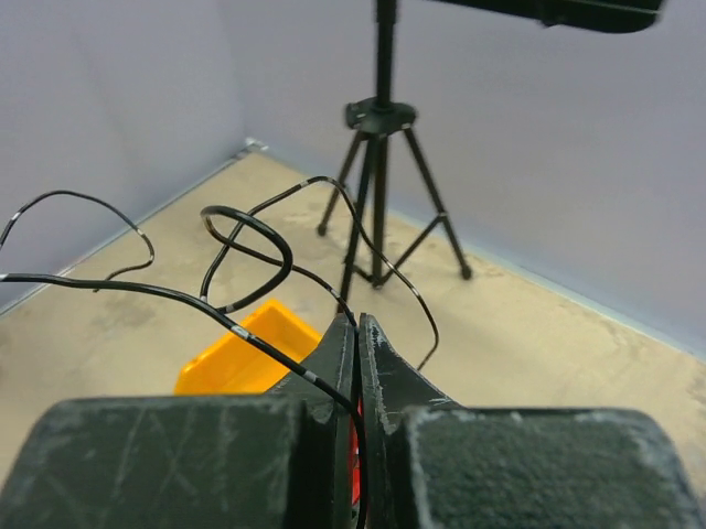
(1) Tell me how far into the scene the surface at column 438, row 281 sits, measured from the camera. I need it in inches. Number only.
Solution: 26.9
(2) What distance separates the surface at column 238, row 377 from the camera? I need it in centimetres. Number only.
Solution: 56.9
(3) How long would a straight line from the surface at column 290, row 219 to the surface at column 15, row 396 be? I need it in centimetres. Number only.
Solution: 46.5
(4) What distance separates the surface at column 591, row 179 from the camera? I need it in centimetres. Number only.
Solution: 56.9
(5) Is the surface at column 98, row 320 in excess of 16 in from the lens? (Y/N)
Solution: Y.
